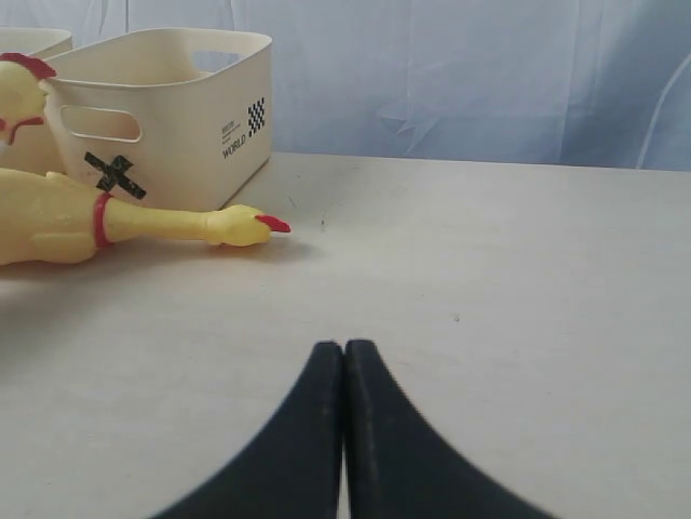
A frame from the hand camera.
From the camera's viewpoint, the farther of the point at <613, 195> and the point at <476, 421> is the point at <613, 195>.
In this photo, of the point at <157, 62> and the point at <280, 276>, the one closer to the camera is the point at <280, 276>.
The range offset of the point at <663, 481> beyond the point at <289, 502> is 24.1 centimeters.
